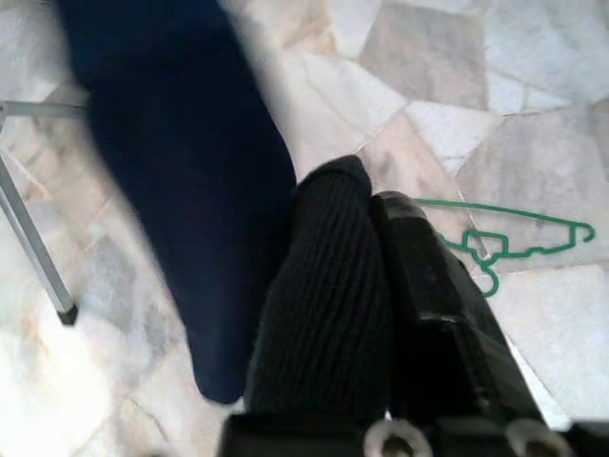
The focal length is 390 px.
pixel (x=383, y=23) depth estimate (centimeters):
90.7
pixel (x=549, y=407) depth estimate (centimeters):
61.2
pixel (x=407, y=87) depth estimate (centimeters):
84.2
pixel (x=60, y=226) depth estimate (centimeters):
80.6
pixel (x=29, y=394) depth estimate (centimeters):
69.5
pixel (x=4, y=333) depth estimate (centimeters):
73.8
